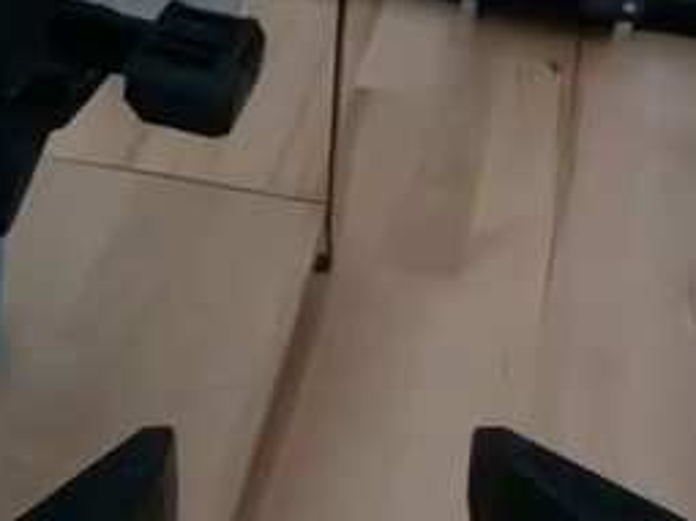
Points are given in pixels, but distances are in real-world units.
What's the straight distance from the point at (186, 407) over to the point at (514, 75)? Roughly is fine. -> Close to 36 centimeters.
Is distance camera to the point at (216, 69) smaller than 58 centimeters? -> Yes
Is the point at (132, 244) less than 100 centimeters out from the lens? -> Yes
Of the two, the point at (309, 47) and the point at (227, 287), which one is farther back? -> The point at (309, 47) is the more distant one.
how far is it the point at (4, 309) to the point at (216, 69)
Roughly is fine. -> About 21 centimeters, straight-line.
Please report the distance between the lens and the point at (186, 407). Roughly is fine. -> Roughly 38 centimeters.
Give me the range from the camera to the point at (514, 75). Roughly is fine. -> 63 centimeters, roughly.
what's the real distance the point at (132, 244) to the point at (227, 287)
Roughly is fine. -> 6 centimeters
